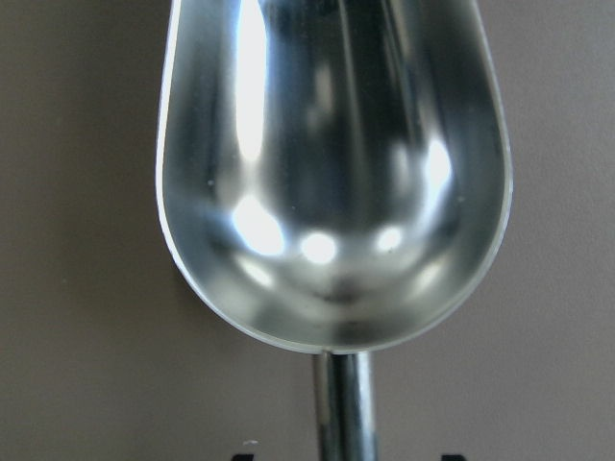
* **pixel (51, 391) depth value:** 180 mm.
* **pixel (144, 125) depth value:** 161 mm.
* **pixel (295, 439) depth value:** 184 mm.
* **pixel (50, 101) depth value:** 159 mm.
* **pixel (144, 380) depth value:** 179 mm.
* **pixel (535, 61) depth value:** 157 mm.
